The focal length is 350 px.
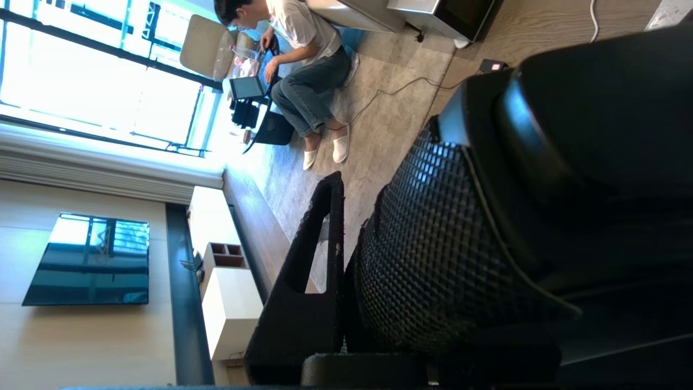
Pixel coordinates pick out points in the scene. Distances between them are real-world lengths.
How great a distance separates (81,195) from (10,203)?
569 mm

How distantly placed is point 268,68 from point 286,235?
1.210 meters

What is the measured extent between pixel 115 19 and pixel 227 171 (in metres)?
1.970

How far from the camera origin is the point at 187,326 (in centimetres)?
273.6

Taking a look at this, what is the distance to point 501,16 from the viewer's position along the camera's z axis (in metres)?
1.488

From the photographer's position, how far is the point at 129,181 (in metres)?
3.939

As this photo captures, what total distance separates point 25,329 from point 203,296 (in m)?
1.118

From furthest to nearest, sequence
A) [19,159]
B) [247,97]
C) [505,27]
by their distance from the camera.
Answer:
[19,159] → [247,97] → [505,27]

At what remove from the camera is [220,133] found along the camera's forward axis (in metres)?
4.690

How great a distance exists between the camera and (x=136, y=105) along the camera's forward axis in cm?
412.2

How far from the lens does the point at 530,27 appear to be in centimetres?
135.2

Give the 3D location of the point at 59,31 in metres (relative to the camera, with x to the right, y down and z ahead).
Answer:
(-2.836, -1.654, 3.439)

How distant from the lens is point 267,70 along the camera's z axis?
7.192 feet

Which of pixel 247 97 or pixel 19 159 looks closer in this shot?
pixel 247 97

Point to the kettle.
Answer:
(568, 179)

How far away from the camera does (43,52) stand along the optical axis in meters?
3.526

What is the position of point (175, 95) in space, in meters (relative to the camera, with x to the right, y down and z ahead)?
(-2.108, -1.265, 4.276)

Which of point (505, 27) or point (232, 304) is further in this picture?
point (232, 304)
